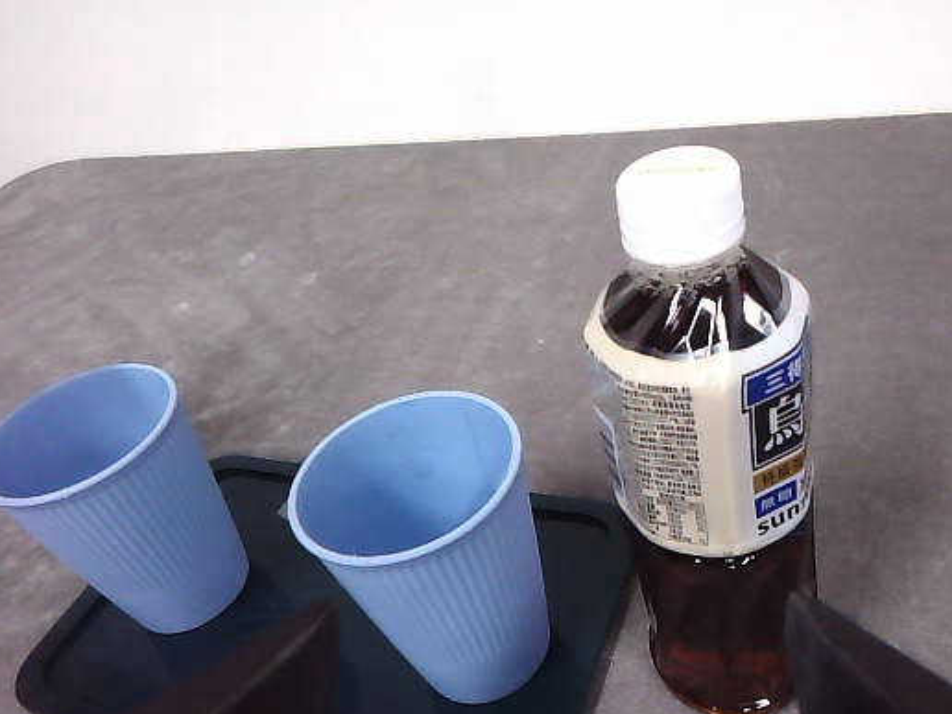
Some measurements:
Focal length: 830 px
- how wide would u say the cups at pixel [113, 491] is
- 7.5 cm
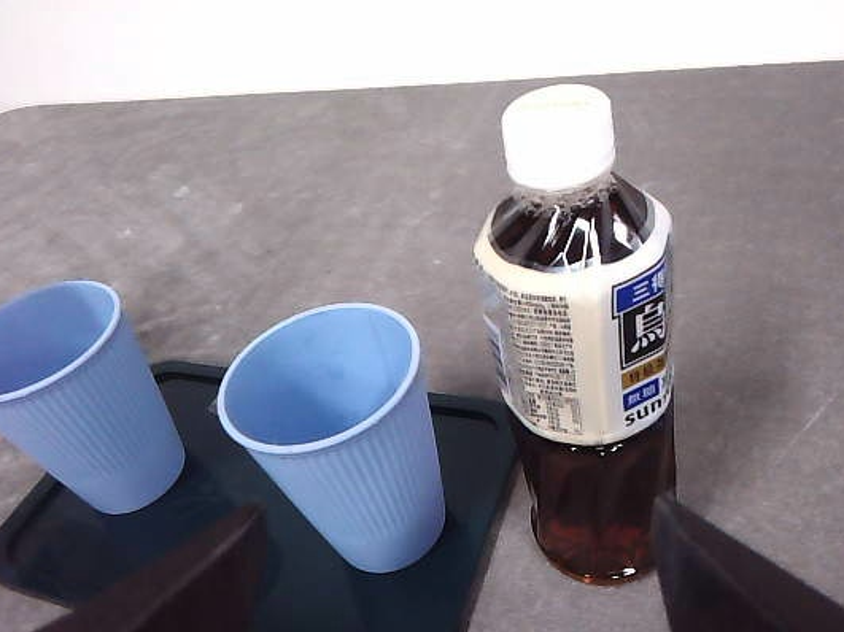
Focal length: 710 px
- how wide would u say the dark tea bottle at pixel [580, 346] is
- 5.6 cm
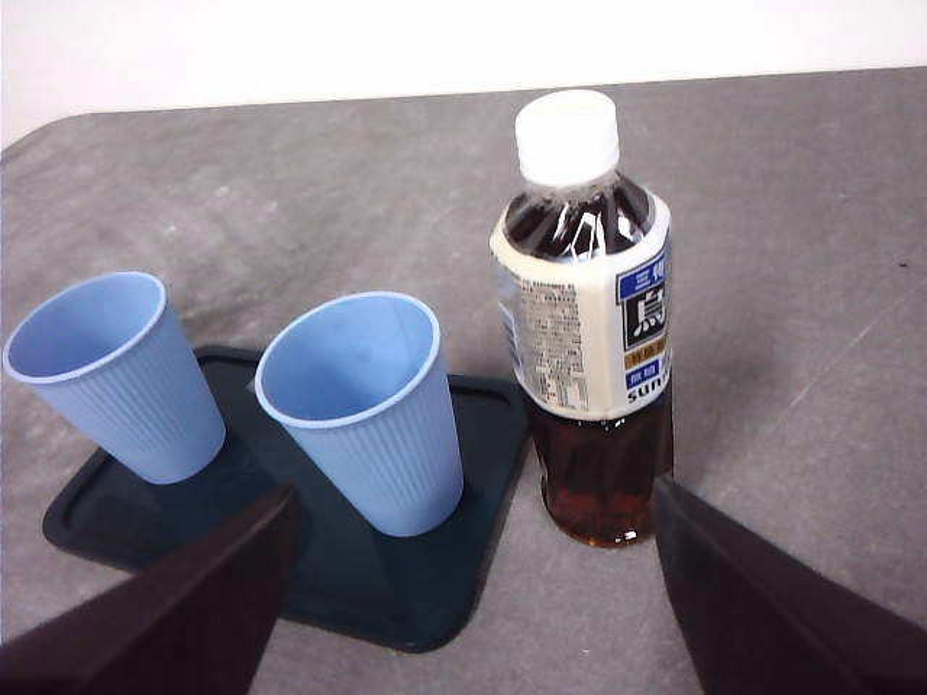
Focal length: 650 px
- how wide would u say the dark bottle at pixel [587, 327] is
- 5.7 cm
